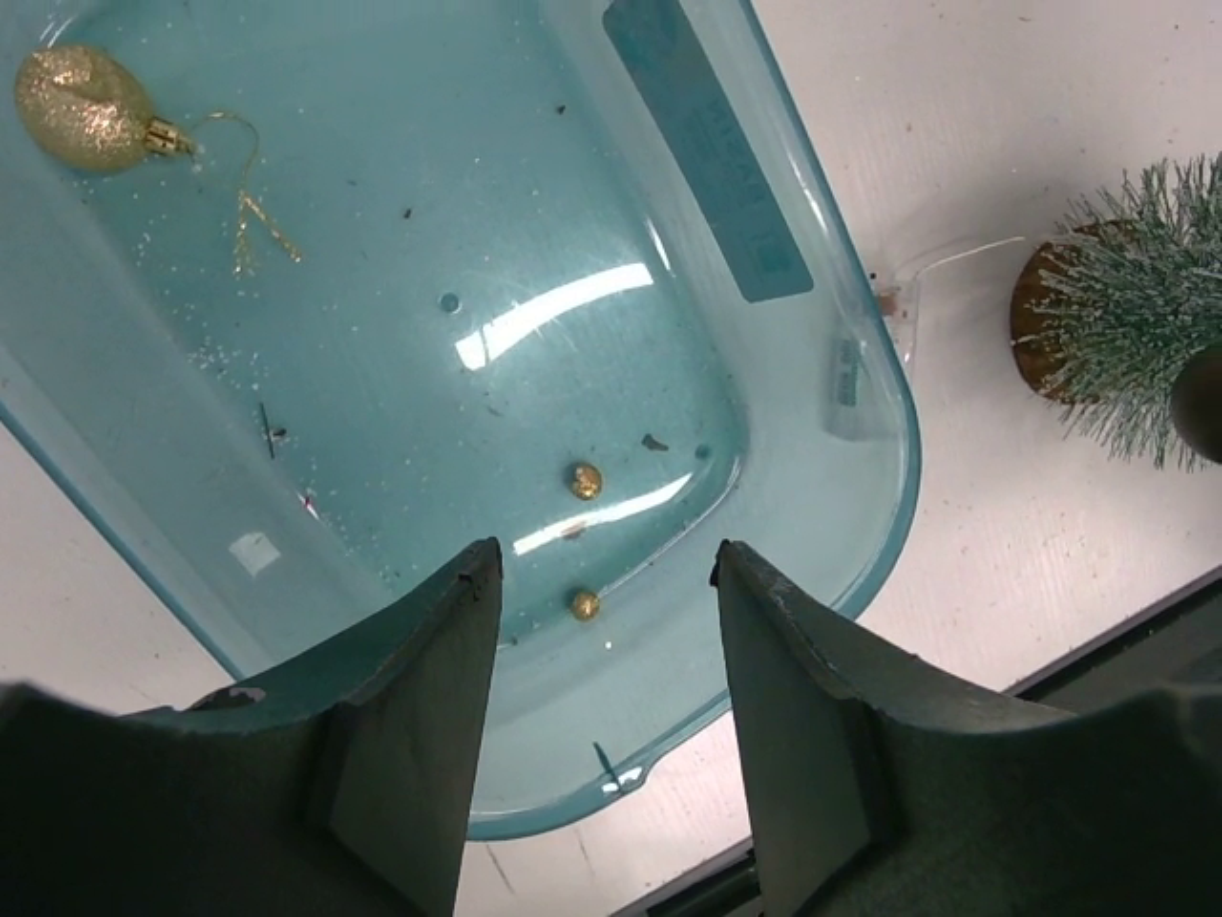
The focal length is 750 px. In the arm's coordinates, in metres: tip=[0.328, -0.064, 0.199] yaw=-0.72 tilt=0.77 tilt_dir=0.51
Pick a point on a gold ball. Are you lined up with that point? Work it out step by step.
Gold ball: at (587, 478)
Going straight down, the gripper lands at: (480, 440)
Offset right in the picture ≈ 0.045 m
Offset up in the picture ≈ -0.018 m
Picture right, in the arm's axes = (cos(yaw), sin(yaw)) = (cos(-0.72), sin(-0.72)) = (0.752, -0.659)
Picture up, in the arm's axes = (-sin(yaw), cos(yaw)) = (0.659, 0.752)
Move = offset right · picture right + offset up · picture up = 0.045 · (0.752, -0.659) + (-0.018) · (0.659, 0.752) = (0.022, -0.043) m
Goal = tip + move = (0.328, -0.064) + (0.022, -0.043) = (0.350, -0.107) m
Length of the move = √(0.022² + (-0.043)²) = 0.048 m
Lined up (within 0.02 m)? 0.048 ≥ 0.02, so no
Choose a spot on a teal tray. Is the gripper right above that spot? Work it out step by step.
Teal tray: at (558, 211)
Going straight down, the gripper lands at: (480, 440)
Offset right in the picture ≈ 0.035 m
Offset up in the picture ≈ 0.096 m
Picture right, in the arm's axes = (cos(yaw), sin(yaw)) = (cos(-0.72), sin(-0.72)) = (0.752, -0.659)
Picture up, in the arm's axes = (-sin(yaw), cos(yaw)) = (0.659, 0.752)
Move = offset right · picture right + offset up · picture up = 0.035 · (0.752, -0.659) + 0.096 · (0.659, 0.752) = (0.090, 0.049) m
Goal = tip + move = (0.328, -0.064) + (0.090, 0.049) = (0.418, -0.015) m
Length of the move = √(0.090² + 0.049²) = 0.102 m
Lined up (within 0.02 m)? 0.102 ≥ 0.02, so no
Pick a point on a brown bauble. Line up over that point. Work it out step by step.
Brown bauble: at (1186, 390)
Going straight down, the gripper lands at: (480, 440)
Offset right in the picture ≈ 0.230 m
Offset up in the picture ≈ 0.025 m
Picture right, in the arm's axes = (cos(yaw), sin(yaw)) = (cos(-0.72), sin(-0.72)) = (0.752, -0.659)
Picture up, in the arm's axes = (-sin(yaw), cos(yaw)) = (0.659, 0.752)
Move = offset right · picture right + offset up · picture up = 0.230 · (0.752, -0.659) + 0.025 · (0.659, 0.752) = (0.189, -0.133) m
Goal = tip + move = (0.328, -0.064) + (0.189, -0.133) = (0.517, -0.197) m
Length of the move = √(0.189² + (-0.133)²) = 0.231 m
Lined up to begin with (within 0.02 m)? 0.231 ≥ 0.02, so no
